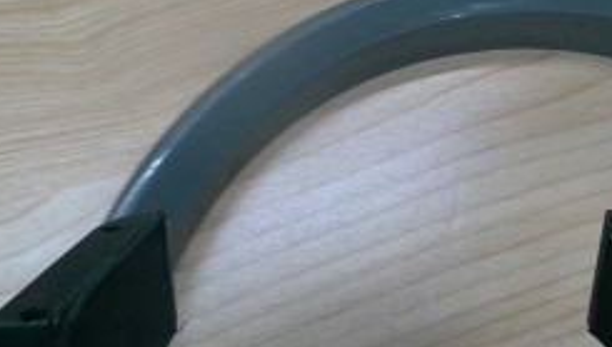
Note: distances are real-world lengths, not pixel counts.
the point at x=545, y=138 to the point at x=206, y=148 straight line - 3.9 inches
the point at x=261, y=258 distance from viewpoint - 5.5 inches
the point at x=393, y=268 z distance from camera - 5.5 inches
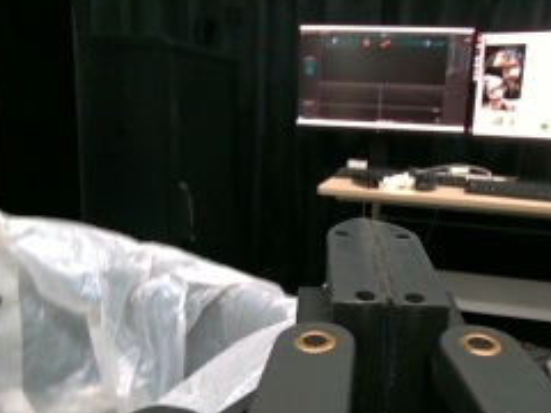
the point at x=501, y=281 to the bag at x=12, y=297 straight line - 69.7 inches
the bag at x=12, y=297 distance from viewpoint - 9.7 inches
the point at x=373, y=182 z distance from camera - 59.6 inches
